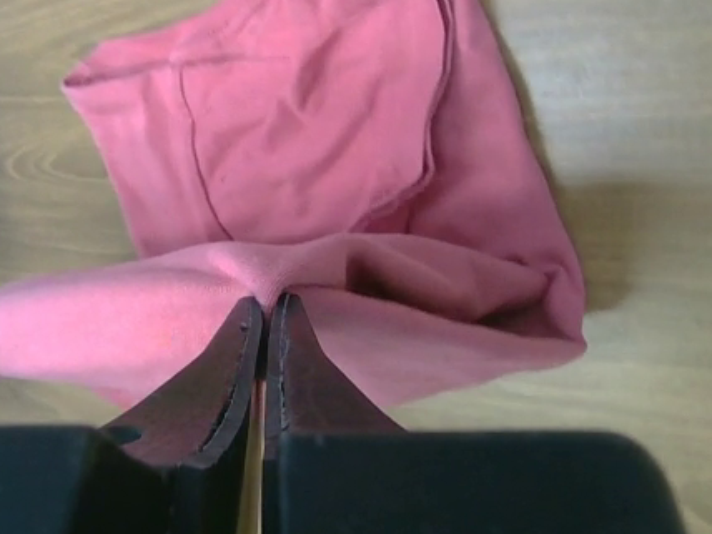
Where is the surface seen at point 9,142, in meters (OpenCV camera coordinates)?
(-0.276, -0.099, 0.493)

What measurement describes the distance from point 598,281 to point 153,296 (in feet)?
0.589

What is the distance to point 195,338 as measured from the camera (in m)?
0.176

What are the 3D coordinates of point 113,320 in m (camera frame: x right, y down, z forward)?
(-0.075, 0.017, 0.199)

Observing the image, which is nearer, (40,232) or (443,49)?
(443,49)

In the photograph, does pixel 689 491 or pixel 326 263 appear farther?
pixel 689 491

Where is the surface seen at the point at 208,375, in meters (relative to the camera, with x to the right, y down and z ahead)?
(-0.022, 0.016, 0.096)

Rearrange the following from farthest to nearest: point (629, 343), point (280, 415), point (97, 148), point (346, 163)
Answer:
point (97, 148)
point (346, 163)
point (629, 343)
point (280, 415)

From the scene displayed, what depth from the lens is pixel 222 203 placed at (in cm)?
37.9

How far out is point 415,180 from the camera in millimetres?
298

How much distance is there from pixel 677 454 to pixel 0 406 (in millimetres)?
558

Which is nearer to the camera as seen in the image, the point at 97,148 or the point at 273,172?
the point at 273,172

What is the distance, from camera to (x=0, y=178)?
51.1cm

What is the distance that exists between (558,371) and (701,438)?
0.186ft

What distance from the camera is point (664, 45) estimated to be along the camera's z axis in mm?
243

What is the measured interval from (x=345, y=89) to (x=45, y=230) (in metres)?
0.297

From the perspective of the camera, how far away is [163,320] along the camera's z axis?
18.3cm

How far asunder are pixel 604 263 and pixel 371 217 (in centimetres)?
10.2

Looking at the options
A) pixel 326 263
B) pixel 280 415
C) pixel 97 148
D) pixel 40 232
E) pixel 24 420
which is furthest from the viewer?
pixel 24 420

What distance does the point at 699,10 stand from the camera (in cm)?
23.5

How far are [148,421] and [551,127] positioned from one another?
0.232m

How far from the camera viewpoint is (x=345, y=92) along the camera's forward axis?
12.48 inches

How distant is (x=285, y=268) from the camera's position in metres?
0.160
